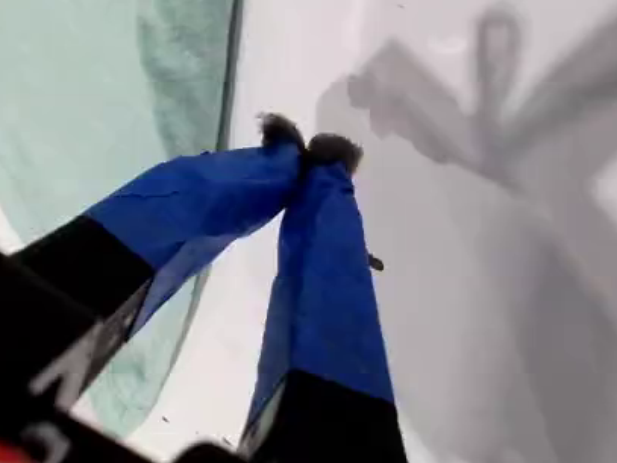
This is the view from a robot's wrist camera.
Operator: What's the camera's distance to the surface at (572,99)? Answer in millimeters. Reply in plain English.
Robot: The camera sees the surface at (572,99) at a depth of 132 mm.
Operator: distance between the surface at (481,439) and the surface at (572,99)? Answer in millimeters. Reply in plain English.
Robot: Straight-line distance, the surface at (481,439) to the surface at (572,99): 82 mm.
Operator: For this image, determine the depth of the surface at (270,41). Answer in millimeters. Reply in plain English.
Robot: The surface at (270,41) sits 180 mm from the camera.
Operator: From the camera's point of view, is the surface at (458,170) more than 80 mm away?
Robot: yes
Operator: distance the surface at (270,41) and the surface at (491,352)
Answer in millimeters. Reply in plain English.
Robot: As the crow flies, the surface at (270,41) to the surface at (491,352) is 89 mm.
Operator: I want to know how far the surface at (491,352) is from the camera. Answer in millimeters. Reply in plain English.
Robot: The scene depth at the surface at (491,352) is 164 mm.
